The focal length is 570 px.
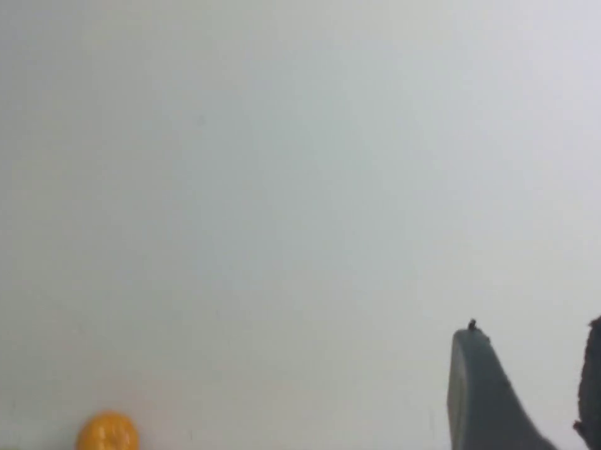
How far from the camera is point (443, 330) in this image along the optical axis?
1.671ft

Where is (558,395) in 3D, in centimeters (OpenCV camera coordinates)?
(24.0, 16.0, 52.4)

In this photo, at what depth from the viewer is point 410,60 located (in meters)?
0.48

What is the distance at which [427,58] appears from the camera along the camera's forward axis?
0.48 meters

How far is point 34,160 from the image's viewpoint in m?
0.46

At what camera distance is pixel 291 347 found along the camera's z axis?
49.9 centimetres

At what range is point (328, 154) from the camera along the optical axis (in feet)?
1.59

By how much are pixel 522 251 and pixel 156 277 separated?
0.32 meters

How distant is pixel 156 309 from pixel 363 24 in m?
0.29

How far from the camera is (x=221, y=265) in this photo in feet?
1.59

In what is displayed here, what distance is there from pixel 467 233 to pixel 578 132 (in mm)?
132

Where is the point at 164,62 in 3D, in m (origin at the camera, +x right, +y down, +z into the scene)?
(-0.109, -0.131, 0.463)

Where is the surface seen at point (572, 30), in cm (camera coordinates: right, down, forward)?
(23.4, -16.7, 48.8)

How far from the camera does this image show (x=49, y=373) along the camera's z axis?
0.48m

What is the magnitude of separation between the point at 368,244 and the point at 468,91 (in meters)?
0.16

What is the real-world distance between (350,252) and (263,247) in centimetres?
7.6

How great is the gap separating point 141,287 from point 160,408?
0.354 feet

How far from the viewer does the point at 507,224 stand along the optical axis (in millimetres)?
504
